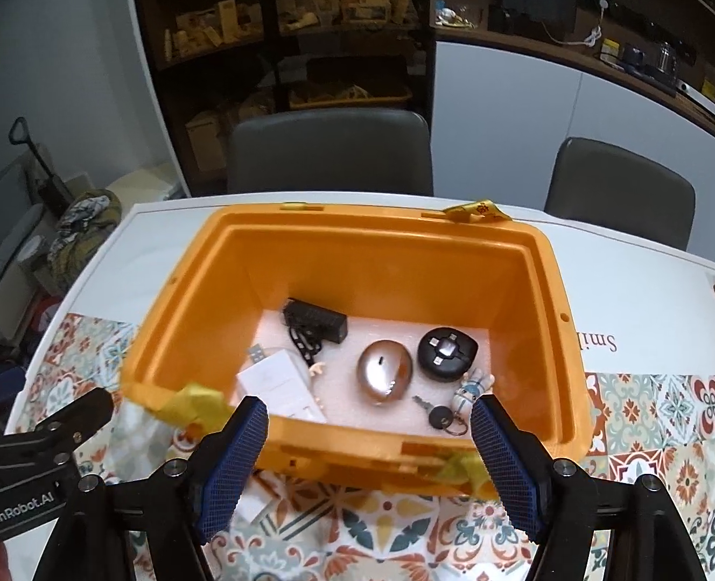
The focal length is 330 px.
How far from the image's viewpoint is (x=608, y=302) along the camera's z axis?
0.367m

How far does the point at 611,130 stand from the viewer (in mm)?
659

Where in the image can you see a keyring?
(442,418)

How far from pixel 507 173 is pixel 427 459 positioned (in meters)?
0.913

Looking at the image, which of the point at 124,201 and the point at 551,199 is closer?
the point at 551,199

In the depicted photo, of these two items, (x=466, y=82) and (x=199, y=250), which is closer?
(x=199, y=250)

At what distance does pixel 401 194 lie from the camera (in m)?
0.577

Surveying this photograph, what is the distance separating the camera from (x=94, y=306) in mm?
420

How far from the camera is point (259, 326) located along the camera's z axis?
0.362 m

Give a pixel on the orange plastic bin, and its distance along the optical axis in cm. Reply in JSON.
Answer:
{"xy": [553, 288], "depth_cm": 20.3}

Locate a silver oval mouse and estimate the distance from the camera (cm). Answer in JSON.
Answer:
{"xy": [384, 372], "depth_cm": 28.6}

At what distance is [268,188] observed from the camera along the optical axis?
1.937 ft

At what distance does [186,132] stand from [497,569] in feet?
4.422

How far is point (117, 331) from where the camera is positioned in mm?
384

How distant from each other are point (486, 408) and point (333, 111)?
22.42 inches

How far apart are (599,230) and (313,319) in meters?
0.511

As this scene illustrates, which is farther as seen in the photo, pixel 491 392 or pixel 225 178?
pixel 225 178

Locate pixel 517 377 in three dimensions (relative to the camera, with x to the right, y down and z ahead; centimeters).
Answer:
(12.5, 6.6, 23.2)

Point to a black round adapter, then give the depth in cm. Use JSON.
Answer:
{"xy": [448, 353], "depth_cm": 29.5}

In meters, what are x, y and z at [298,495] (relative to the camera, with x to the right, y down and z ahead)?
(-0.054, 0.180, 0.251)

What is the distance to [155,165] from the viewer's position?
1.347m
